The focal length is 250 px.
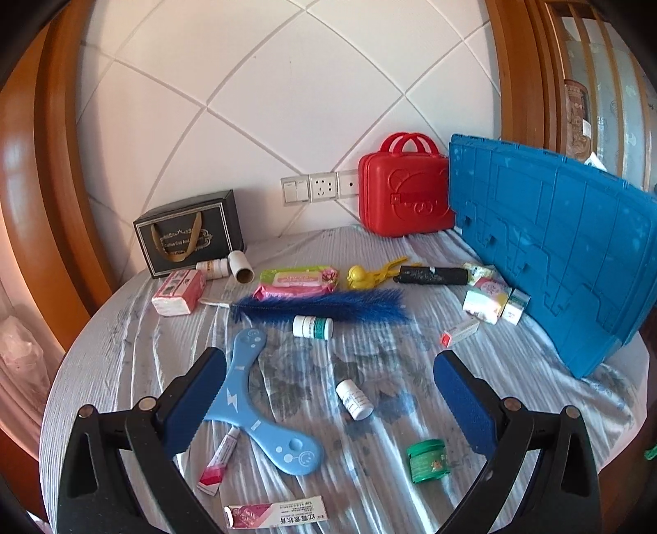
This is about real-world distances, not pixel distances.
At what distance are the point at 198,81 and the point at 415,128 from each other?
68.5cm

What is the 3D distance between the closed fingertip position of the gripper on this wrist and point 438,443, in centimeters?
19.3

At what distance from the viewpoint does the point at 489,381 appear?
0.952 ft

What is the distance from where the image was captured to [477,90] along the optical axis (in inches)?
25.13

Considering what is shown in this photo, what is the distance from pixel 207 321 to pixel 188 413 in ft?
1.364

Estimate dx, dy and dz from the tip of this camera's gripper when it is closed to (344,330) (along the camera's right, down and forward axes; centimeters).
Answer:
(2.9, 5.2, 28.5)

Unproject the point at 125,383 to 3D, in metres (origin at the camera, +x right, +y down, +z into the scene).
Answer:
(-0.346, 0.180, 0.304)

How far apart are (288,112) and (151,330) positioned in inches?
25.41

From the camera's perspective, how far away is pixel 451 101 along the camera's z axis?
0.654 metres

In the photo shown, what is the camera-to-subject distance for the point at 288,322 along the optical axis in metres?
0.439

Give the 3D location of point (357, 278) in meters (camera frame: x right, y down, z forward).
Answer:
(0.057, -0.001, 0.476)

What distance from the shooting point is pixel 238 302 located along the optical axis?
48.0 cm

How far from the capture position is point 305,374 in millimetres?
342

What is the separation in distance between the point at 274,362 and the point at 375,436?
18.3 centimetres

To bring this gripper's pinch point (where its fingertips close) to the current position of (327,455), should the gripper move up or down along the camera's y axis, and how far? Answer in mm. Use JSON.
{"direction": "down", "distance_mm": 167}

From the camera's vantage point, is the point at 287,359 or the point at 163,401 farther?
the point at 287,359

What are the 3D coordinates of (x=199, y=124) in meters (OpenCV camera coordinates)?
(-0.351, -0.426, 0.538)

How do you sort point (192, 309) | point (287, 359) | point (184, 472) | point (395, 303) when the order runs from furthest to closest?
point (192, 309), point (395, 303), point (287, 359), point (184, 472)

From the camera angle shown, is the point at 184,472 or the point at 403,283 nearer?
the point at 184,472

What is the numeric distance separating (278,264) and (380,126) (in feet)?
1.718

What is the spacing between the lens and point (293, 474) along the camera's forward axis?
0.209 metres

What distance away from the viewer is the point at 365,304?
42.8 centimetres

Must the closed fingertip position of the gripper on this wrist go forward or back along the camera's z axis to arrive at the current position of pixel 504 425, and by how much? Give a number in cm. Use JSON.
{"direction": "back", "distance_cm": 7.5}

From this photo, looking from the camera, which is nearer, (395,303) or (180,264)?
(395,303)

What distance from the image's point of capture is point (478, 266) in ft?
1.589

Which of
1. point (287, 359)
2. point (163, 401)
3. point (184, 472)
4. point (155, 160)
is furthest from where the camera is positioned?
point (155, 160)

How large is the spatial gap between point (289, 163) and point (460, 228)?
1.792 ft
